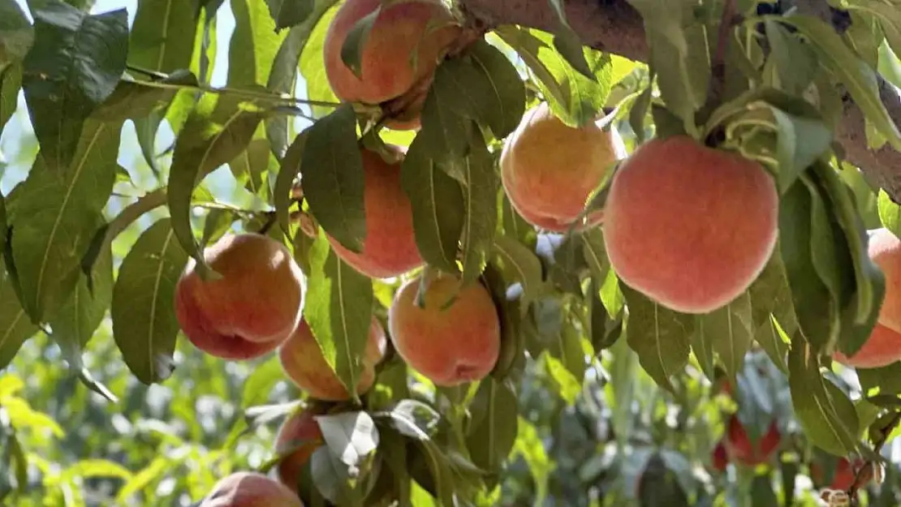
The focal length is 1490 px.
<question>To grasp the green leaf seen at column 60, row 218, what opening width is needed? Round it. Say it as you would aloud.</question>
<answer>four centimetres</answer>
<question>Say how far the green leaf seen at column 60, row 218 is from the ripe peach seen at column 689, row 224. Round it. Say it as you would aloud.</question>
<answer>thirty-four centimetres</answer>
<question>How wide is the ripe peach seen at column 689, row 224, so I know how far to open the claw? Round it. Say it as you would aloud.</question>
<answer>seven centimetres</answer>
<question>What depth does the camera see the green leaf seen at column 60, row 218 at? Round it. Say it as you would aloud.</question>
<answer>seventy-eight centimetres</answer>
